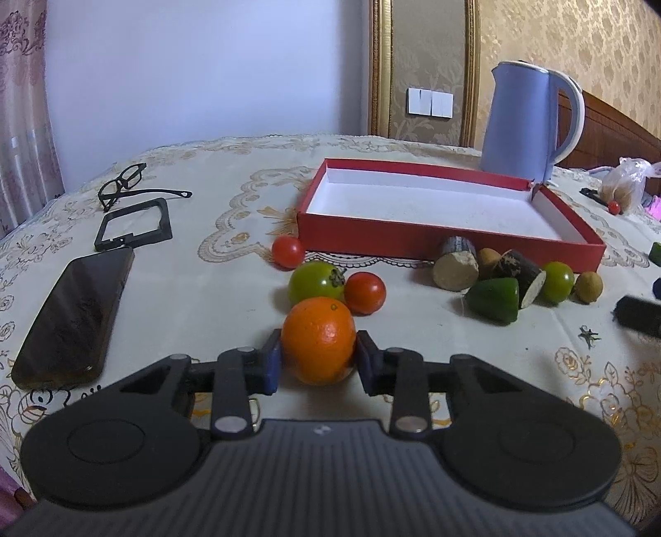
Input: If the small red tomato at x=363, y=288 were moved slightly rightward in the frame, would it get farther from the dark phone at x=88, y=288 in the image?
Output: yes
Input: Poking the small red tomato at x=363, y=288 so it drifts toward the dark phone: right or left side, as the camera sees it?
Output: right
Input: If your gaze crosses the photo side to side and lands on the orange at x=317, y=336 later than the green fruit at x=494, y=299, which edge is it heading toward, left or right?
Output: left
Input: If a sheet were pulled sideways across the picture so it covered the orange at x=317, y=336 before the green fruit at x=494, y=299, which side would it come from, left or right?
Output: left
